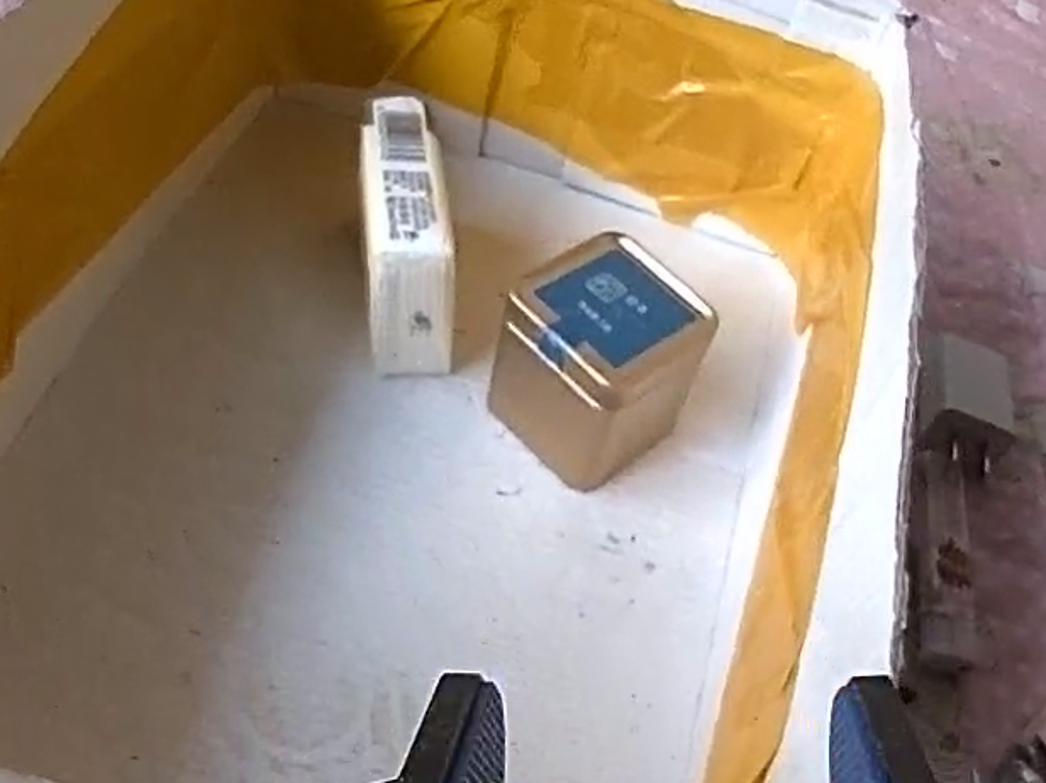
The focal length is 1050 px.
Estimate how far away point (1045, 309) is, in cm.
43.4
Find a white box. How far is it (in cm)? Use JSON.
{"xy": [53, 477], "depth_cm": 26.8}
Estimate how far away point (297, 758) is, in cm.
24.4
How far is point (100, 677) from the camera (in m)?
0.240
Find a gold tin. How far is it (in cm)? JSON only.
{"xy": [599, 355], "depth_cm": 28.3}
